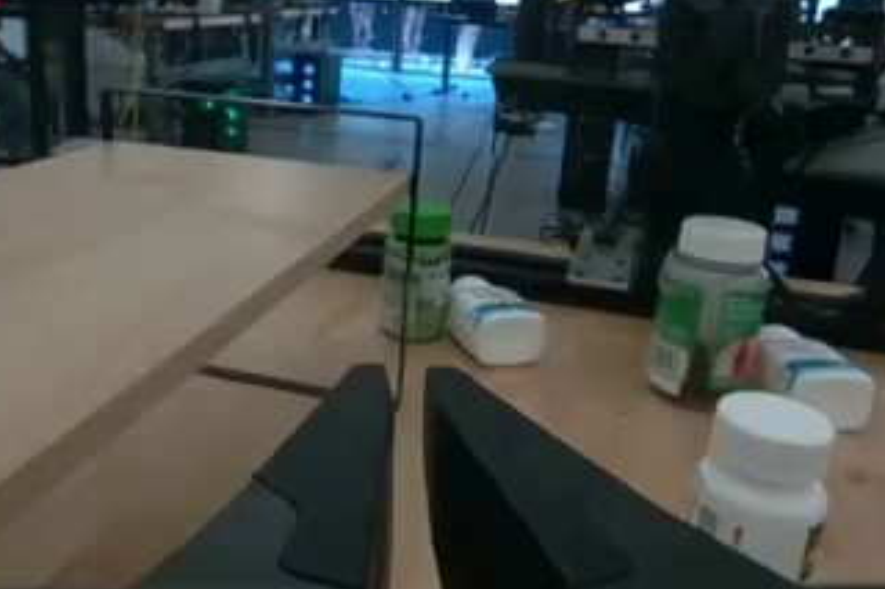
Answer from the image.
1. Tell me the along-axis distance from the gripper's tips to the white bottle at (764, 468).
7.8 inches.
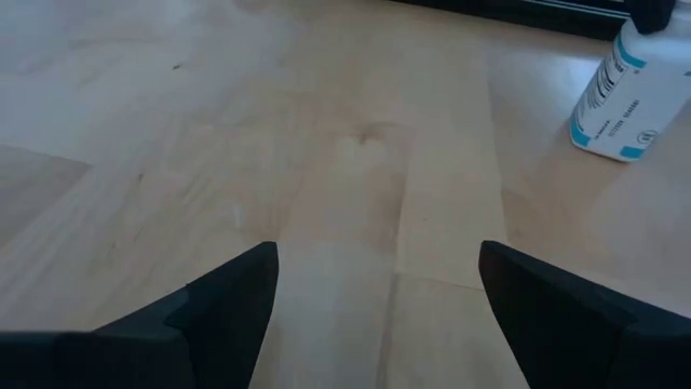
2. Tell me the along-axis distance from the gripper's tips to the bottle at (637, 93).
3.5 inches.
